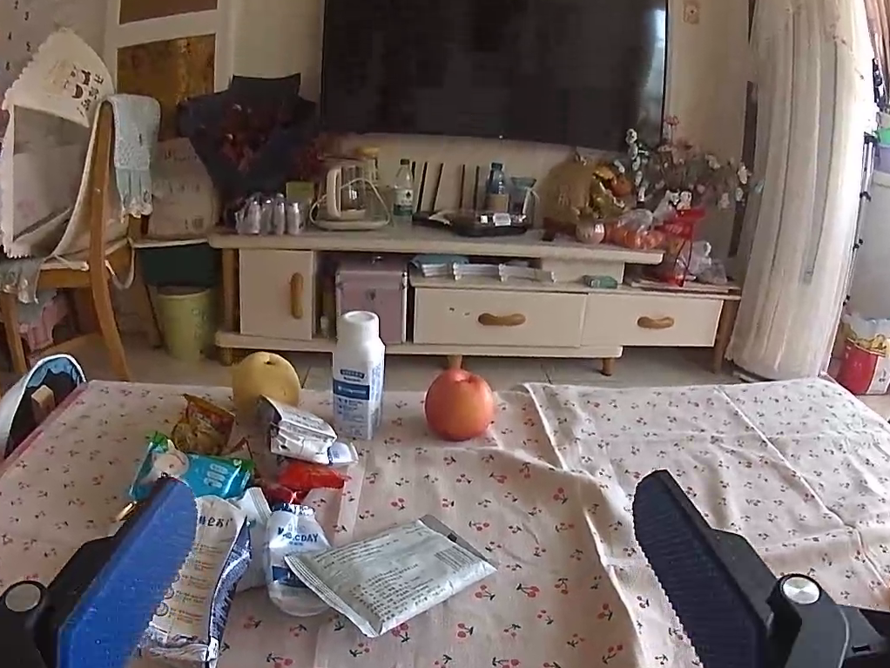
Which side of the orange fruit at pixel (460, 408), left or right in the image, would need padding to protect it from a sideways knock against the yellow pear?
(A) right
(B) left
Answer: B
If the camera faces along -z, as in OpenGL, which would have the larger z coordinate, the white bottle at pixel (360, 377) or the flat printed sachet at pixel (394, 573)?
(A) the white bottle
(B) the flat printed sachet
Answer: B
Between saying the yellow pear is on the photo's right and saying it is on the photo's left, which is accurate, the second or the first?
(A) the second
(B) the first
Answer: A
